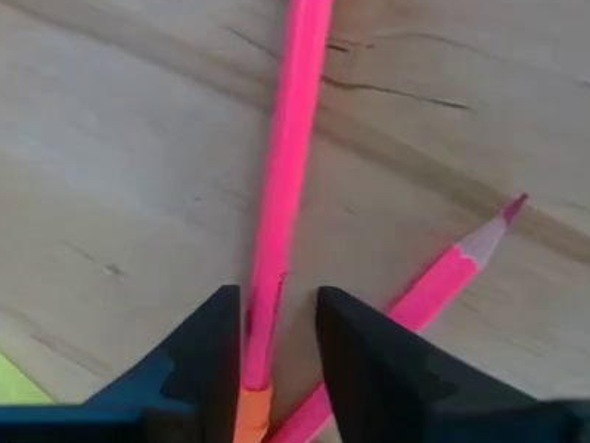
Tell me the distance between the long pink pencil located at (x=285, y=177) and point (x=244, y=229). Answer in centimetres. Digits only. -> 1.8
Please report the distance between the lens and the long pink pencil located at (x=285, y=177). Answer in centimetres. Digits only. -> 9.2
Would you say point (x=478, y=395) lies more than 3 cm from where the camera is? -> Yes.
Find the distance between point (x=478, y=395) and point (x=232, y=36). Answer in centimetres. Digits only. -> 7.5
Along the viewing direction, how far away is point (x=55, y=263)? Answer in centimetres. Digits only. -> 11.3
